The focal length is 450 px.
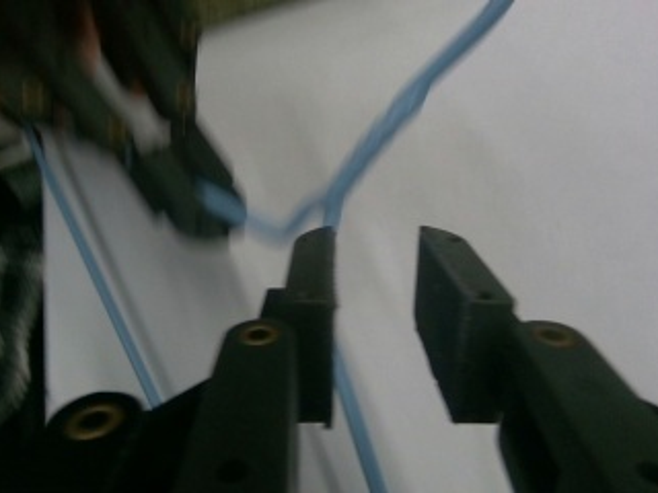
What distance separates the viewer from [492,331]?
0.073 m

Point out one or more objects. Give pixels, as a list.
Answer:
- wire [371,146]

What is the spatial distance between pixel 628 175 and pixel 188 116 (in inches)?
7.64

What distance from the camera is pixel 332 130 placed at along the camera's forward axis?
9.32 inches

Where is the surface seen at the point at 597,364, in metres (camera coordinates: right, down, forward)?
(0.038, 0.017, 0.062)

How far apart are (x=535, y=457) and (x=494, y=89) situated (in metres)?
0.216

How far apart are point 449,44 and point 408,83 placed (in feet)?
0.123

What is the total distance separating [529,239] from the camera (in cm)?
19.6

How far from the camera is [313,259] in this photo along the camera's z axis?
0.308 ft

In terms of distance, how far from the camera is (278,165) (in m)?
0.231

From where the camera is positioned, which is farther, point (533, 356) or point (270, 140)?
point (270, 140)

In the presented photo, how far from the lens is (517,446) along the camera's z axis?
67 millimetres

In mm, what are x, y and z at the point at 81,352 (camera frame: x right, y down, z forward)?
(-110, 47, 199)

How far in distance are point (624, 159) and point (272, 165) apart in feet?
0.558

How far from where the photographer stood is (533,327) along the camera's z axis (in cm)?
7.1

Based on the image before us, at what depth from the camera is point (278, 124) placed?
9.56 inches

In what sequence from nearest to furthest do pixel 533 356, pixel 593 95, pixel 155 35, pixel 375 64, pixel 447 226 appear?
1. pixel 533 356
2. pixel 155 35
3. pixel 447 226
4. pixel 593 95
5. pixel 375 64

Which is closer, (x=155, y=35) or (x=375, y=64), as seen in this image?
(x=155, y=35)
